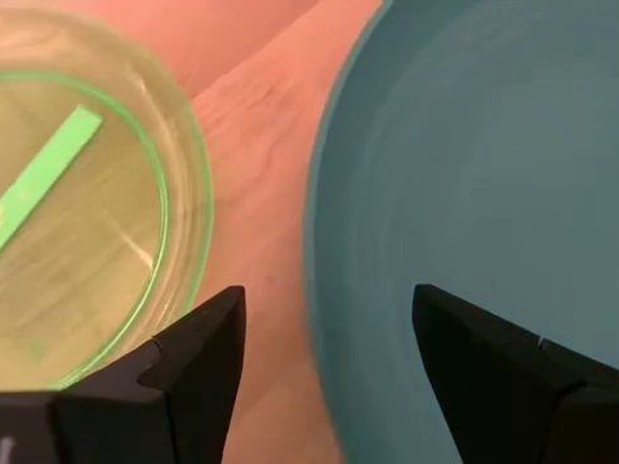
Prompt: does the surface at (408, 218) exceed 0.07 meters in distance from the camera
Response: Yes

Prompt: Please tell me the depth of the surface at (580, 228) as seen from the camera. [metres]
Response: 0.151

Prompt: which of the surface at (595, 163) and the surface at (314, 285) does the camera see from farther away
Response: surface at (595, 163)

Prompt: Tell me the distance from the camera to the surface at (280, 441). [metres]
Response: 0.124

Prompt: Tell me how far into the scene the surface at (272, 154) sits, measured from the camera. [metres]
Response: 0.150

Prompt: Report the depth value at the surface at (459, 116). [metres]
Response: 0.160

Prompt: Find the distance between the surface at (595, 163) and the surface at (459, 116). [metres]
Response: 0.052

